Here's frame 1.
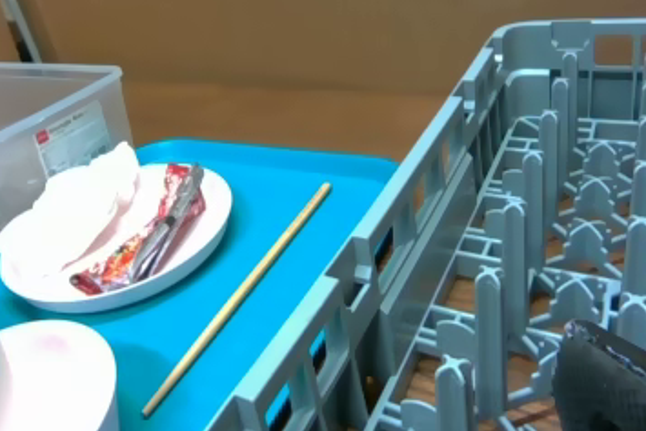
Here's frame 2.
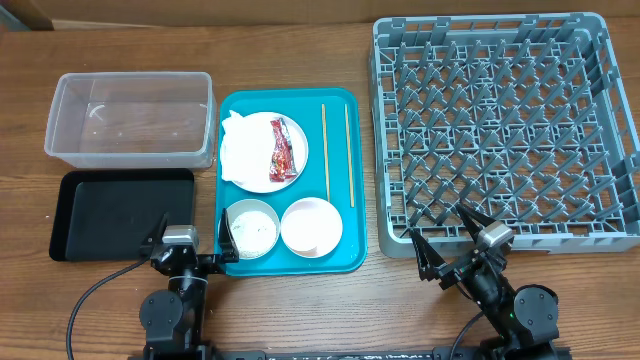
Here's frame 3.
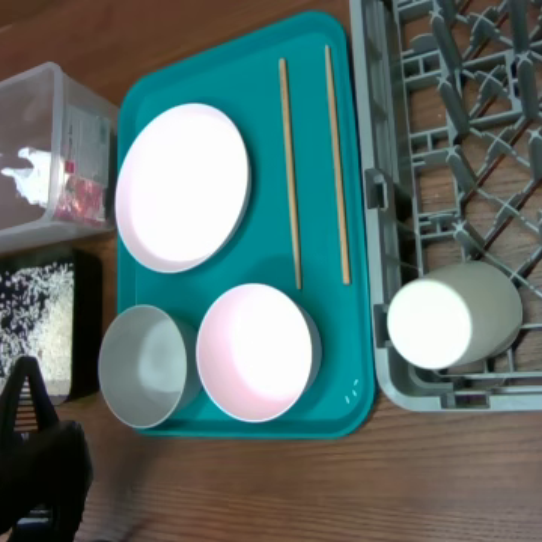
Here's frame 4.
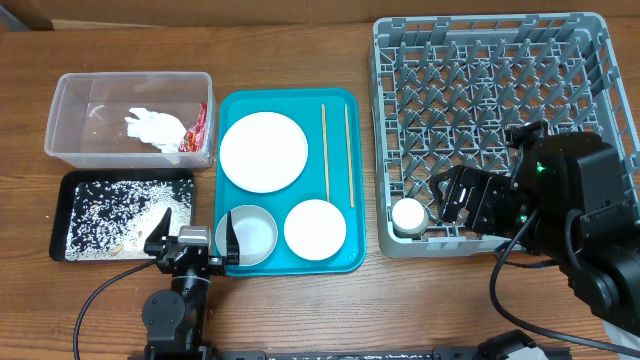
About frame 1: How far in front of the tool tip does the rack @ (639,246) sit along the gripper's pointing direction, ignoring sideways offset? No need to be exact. 0.20 m
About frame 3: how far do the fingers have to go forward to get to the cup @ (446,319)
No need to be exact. 0.19 m
